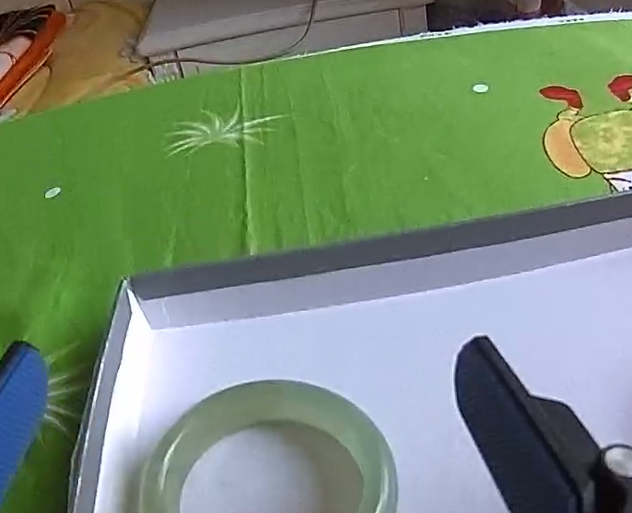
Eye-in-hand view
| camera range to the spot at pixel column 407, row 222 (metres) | 0.262 |
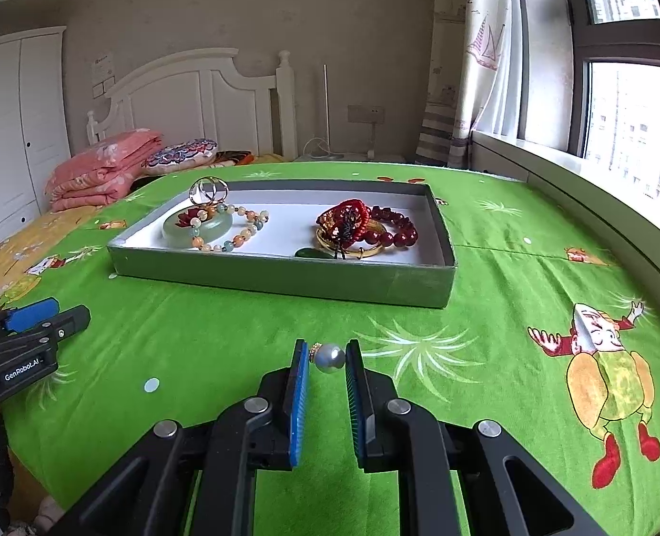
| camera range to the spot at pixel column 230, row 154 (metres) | 1.280 |
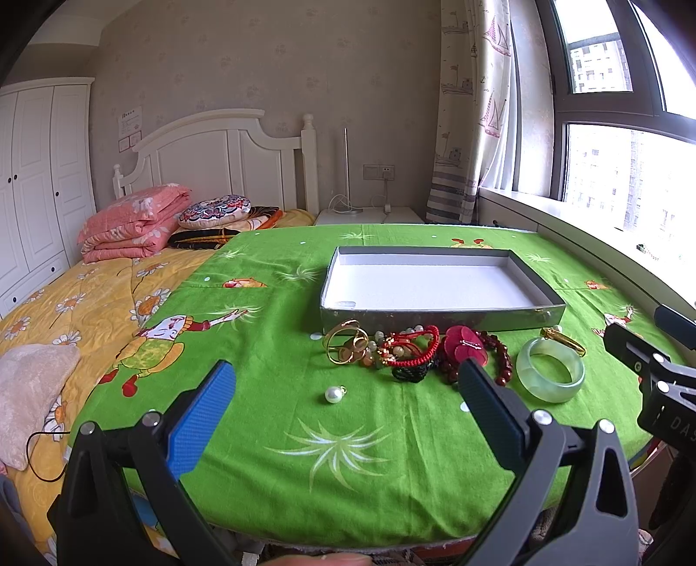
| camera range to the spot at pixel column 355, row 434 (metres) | 0.175 |
